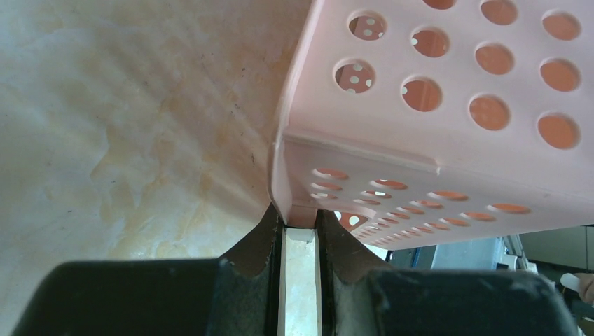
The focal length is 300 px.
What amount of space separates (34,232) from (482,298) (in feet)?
0.58

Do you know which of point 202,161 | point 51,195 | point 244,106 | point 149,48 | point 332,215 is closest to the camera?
point 332,215

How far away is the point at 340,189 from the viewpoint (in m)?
0.10

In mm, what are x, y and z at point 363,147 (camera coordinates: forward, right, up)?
(69, 14, 5)

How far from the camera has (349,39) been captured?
74 mm

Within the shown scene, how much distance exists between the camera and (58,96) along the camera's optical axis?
14.3cm

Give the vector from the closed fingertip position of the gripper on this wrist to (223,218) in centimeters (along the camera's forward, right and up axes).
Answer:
(5.9, -5.4, -1.6)

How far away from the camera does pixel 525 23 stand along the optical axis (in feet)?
0.27

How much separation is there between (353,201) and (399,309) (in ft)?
0.25

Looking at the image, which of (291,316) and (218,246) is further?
(291,316)

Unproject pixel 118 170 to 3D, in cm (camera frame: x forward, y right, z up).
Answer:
(16.1, -9.9, -0.1)

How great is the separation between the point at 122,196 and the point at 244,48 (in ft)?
0.43

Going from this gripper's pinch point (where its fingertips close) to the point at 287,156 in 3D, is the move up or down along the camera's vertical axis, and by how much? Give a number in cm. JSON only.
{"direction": "up", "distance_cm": 2.2}

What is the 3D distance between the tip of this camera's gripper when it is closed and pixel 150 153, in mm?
95

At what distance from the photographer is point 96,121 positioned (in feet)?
0.51

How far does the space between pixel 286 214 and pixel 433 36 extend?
0.244 feet

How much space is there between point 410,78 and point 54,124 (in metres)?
0.16

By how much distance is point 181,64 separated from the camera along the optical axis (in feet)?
0.61

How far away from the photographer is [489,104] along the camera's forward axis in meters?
0.07

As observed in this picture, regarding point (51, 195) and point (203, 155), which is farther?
point (203, 155)

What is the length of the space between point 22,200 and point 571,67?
0.686 ft

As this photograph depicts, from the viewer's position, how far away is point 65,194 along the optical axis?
0.476ft

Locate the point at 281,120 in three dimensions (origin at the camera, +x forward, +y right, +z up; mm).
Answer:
(69, -5, 11)

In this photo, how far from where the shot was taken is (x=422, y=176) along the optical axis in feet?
0.24

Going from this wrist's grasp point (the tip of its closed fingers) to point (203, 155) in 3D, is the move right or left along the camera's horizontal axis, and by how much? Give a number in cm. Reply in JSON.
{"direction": "left", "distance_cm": 6.4}

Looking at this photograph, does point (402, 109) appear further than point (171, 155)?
No

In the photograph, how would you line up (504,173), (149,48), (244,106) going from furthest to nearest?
(244,106) → (149,48) → (504,173)
